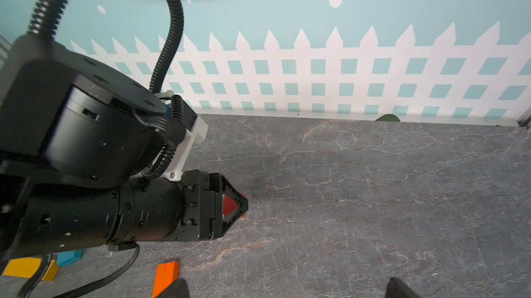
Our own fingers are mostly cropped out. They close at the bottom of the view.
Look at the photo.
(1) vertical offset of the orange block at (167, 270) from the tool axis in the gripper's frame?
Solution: Down: 7.5 inches.
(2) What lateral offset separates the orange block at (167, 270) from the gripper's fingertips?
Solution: Left: 7.5 inches.
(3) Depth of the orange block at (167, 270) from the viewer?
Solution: About 13.3 inches.
